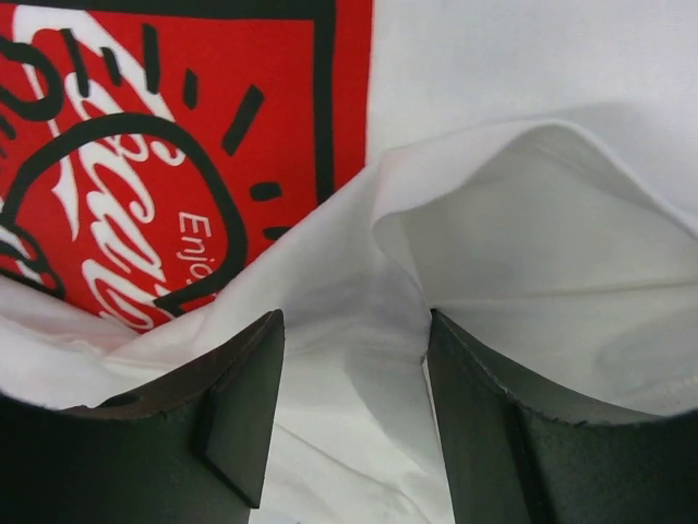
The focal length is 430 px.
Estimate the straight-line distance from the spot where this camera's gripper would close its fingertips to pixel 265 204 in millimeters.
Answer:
52

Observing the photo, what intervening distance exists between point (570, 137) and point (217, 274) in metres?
0.137

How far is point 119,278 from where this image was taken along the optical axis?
0.655 feet

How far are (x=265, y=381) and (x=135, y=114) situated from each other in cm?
10.9

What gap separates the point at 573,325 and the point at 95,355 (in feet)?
0.688

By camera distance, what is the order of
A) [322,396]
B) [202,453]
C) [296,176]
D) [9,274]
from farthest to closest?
1. [9,274]
2. [322,396]
3. [296,176]
4. [202,453]

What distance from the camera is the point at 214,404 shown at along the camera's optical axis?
77 mm

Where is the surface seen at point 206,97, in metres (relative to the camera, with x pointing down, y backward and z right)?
(-0.057, -0.142, -0.050)

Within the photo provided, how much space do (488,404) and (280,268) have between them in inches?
3.62

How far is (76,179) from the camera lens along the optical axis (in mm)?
179

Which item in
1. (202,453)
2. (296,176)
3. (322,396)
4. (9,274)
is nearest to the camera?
(202,453)

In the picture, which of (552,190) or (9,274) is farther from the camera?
(9,274)

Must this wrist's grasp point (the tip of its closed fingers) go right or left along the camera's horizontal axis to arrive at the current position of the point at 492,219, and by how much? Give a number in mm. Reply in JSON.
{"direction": "right", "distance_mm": 42}

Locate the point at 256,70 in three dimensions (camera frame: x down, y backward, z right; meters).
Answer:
(-0.061, -0.132, -0.031)

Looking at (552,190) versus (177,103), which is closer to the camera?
(552,190)

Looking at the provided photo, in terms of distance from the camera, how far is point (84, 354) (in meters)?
0.212

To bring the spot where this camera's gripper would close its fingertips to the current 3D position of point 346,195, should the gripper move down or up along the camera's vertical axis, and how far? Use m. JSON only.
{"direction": "up", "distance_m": 0.041}

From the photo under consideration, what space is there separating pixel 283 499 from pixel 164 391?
17.6 cm

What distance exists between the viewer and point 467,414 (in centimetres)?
9.4

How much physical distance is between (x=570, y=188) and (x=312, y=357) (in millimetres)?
108

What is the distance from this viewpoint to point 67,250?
0.203 meters

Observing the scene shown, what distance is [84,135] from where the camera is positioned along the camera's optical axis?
0.166m

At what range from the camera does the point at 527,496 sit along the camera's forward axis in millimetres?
65

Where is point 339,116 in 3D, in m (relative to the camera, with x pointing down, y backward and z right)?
(-0.046, -0.130, -0.005)

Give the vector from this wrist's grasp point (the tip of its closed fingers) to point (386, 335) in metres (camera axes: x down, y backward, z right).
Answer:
(0.006, -0.007, 0.012)

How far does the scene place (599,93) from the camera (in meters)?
0.106
